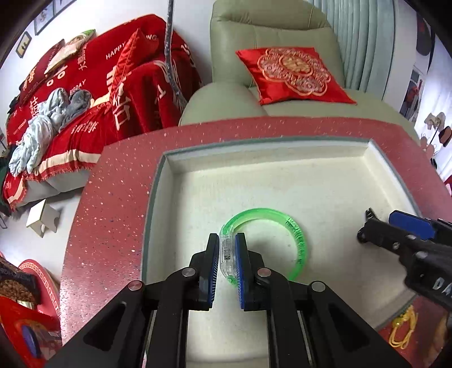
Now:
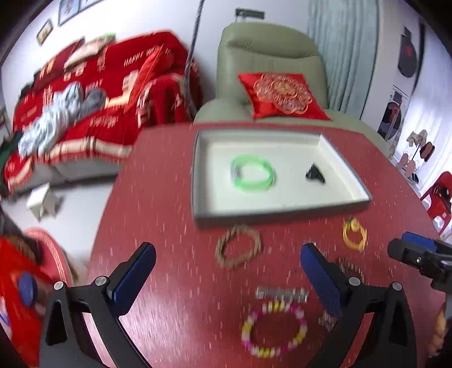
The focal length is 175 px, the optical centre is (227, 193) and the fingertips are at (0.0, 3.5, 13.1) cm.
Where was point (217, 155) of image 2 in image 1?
[201, 187]
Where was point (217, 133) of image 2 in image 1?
[196, 153]
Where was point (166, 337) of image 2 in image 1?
out of view
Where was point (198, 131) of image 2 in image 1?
[164, 154]
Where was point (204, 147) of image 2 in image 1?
[178, 175]
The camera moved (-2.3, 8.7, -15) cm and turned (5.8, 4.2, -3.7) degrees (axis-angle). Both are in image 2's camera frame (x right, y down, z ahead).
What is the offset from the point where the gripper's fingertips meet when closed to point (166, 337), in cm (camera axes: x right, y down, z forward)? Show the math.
In image 1: out of view, so can't triangulate
Depth ≈ 12.9 cm
Right of the camera ≈ -6.5 cm
Down from the camera ≈ 15.1 cm
From the fingertips = (right, down, depth) - fingertips = (-6.5, 15.1, 12.9) - (0.0, 3.5, 13.1) = (-6.5, 11.6, -0.2) cm
Between the fingers? no
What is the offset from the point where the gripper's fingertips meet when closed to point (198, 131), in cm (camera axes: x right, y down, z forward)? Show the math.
In image 1: (164, 154)
Lens distortion: small
Corrected for the turn = (164, 154) rotated by (-5.8, -4.2, 3.7) degrees = (153, 167)
Shift in x = 153 - 198 = -45 px
Pixels from centre = 153 - 227 = -74 px
Depth = (focal length * move right - pixels from centre * move ahead) / shift = (175 * (-2.3) - (-74) * (-15)) / (-45) = (-402.5 - 1110) / (-45) = -1512.5 / (-45) = 33.6 cm
Right of the camera ≈ -5.9 cm
Down from the camera ≈ -12.6 cm
From the fingertips = (right, down, depth) - fingertips = (-5.9, -12.6, 33.6) - (0.0, 3.5, 13.1) = (-5.9, -16.1, 20.5) cm
Between the fingers? no
